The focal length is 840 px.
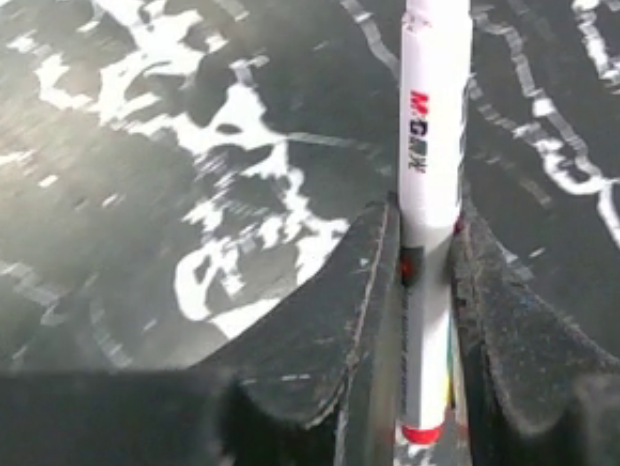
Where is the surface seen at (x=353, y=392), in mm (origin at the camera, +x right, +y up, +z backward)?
(4, -15, -83)

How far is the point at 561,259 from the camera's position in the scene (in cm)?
31.8

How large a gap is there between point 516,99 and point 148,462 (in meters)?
0.30

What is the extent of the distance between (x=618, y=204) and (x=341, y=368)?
27.6 cm

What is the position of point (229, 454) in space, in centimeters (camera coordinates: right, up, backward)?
(-0.4, -1.1, -4.7)

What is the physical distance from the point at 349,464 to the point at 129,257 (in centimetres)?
19.1

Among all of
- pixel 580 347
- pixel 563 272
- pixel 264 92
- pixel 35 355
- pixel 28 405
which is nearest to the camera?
pixel 28 405

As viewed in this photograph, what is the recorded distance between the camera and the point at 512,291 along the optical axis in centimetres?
10.6

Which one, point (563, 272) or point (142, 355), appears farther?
point (563, 272)

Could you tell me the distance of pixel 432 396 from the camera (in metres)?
0.16

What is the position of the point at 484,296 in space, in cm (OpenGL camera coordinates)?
(2.1, -0.8, -10.3)

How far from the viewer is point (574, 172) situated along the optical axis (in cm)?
32.3

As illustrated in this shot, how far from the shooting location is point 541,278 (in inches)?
12.36

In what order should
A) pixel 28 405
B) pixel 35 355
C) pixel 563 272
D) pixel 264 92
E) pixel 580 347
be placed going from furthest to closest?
pixel 563 272
pixel 264 92
pixel 35 355
pixel 580 347
pixel 28 405

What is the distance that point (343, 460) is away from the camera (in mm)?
76

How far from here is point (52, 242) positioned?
255mm

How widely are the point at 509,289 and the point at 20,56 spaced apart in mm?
193

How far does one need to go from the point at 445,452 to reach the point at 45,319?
5.39 inches

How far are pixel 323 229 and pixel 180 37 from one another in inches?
3.06

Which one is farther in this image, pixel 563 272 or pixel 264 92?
pixel 563 272

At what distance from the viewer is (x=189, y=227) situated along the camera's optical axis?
26.9 centimetres

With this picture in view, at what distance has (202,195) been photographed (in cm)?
27.1

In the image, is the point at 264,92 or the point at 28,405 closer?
the point at 28,405
